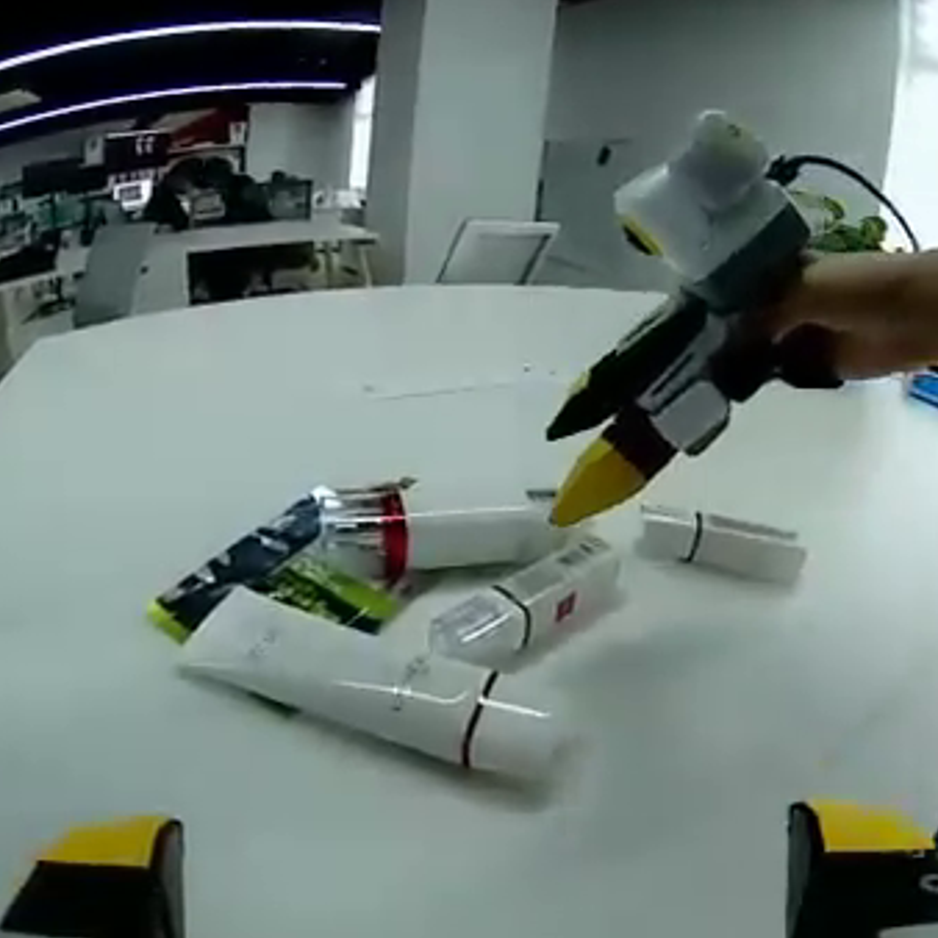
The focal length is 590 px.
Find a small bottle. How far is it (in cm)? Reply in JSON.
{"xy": [559, 592], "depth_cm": 30.6}
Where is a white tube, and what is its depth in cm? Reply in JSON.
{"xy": [448, 709], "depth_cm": 23.4}
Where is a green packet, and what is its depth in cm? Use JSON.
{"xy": [276, 561], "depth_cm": 33.8}
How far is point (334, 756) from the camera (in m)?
0.240
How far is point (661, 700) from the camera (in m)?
0.281
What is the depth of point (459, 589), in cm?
34.0
